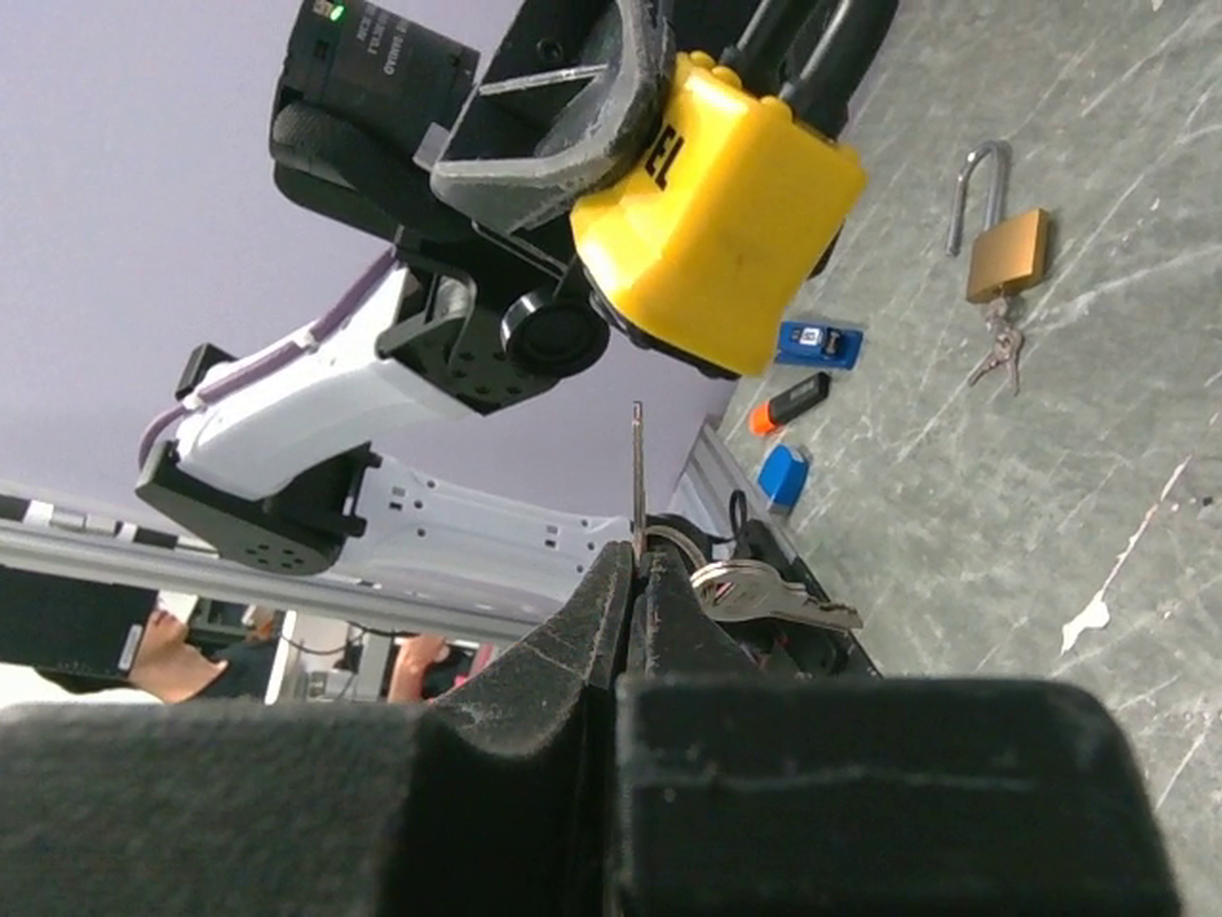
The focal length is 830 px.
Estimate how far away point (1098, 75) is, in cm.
50.3
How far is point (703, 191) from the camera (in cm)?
11.0
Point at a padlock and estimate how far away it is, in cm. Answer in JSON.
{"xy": [705, 237], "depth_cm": 11.2}
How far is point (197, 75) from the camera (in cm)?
70.4
